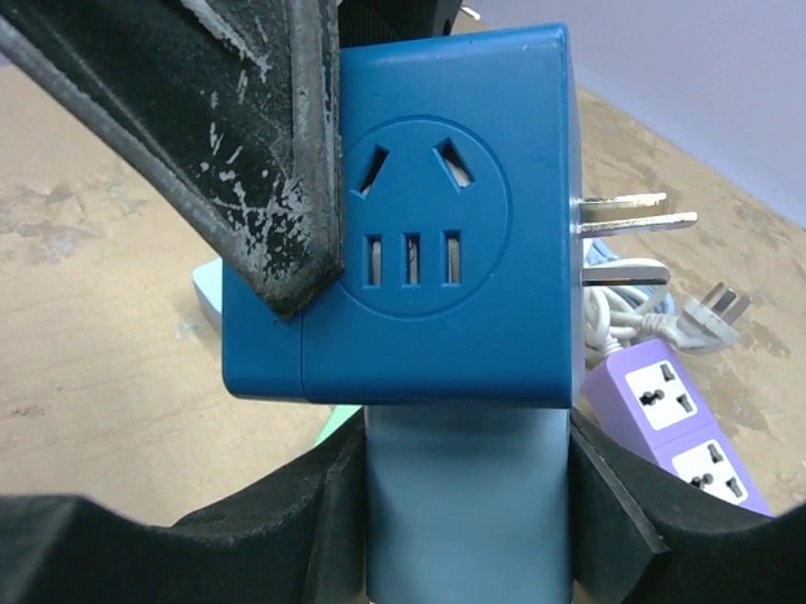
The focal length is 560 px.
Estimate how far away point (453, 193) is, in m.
0.085
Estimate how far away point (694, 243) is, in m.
0.504
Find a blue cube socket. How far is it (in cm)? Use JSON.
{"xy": [443, 322], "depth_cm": 8.6}
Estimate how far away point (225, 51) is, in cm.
7.9
